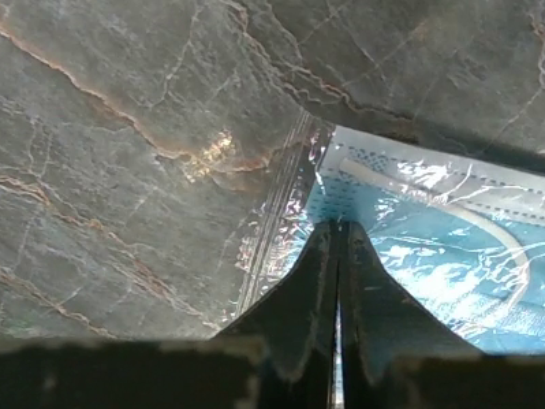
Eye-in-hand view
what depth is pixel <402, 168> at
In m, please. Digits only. 0.137
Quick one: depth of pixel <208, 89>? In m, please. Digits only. 0.129
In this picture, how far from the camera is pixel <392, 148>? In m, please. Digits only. 0.134
